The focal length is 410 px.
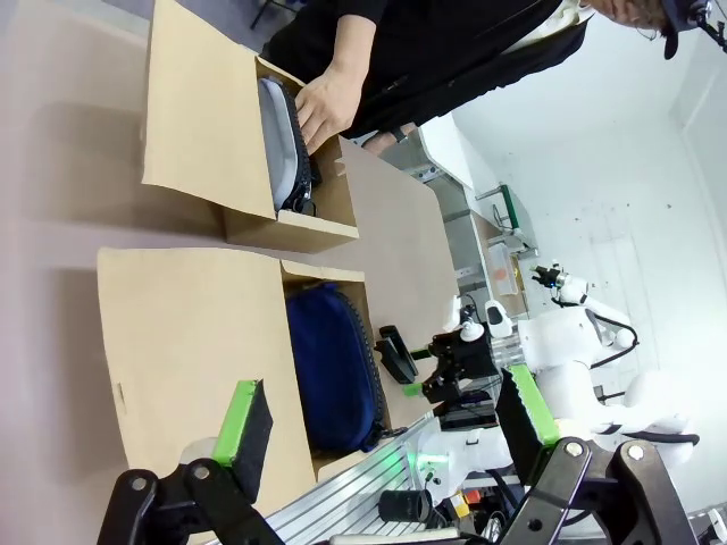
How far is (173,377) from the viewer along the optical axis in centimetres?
29.3

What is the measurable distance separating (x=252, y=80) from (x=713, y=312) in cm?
352.9

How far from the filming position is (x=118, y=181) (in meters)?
0.371

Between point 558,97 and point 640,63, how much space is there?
28.72 inches

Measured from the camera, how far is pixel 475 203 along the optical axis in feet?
7.126

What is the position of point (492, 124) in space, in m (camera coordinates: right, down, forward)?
(1.034, -1.236, 3.036)

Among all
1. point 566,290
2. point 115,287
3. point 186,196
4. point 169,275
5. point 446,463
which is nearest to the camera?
point 115,287

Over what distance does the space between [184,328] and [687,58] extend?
3.513 m

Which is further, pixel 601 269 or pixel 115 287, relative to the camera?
pixel 601 269

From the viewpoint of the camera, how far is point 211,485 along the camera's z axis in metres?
0.087

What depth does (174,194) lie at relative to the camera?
1.428 feet

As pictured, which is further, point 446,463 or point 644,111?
point 644,111

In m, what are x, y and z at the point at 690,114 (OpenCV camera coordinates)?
(2.705, -1.362, 2.432)

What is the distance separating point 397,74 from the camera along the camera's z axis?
79.5 centimetres

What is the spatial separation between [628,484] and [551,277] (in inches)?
86.89

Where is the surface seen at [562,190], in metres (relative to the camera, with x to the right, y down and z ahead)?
(1.738, -0.770, 3.250)

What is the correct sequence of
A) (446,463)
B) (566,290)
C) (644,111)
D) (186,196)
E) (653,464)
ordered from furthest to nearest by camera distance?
(644,111) > (566,290) > (446,463) > (186,196) > (653,464)

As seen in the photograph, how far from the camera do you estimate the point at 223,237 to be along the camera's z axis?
1.596 ft

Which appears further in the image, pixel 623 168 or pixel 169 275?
pixel 623 168

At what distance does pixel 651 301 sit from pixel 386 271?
295.3cm

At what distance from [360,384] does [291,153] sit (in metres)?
0.293

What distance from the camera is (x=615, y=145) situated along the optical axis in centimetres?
299.5

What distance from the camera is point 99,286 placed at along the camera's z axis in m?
0.265
